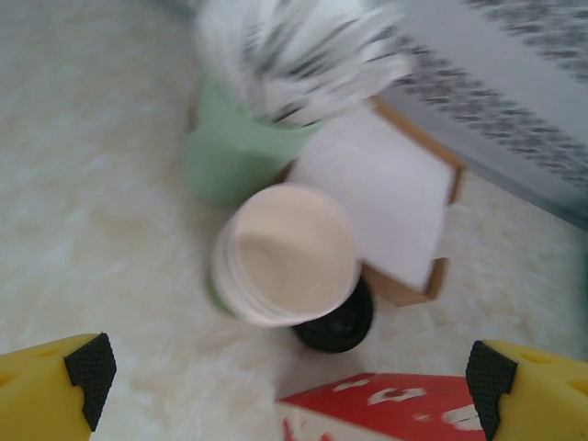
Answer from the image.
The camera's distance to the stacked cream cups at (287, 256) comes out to 31.4 centimeters.
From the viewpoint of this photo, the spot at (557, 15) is 38.4 centimeters away.
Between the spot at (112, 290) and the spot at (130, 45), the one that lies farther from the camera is the spot at (130, 45).
